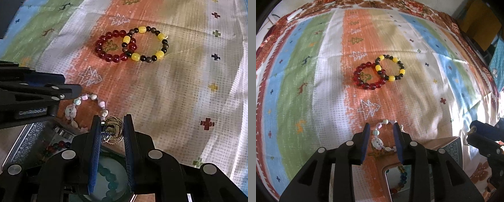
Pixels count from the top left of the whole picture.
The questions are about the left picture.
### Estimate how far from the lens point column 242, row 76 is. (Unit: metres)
0.243 m

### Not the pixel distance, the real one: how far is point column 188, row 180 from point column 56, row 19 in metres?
0.388 m

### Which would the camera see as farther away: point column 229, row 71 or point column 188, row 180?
Point column 229, row 71

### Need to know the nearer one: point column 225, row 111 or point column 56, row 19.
Point column 225, row 111

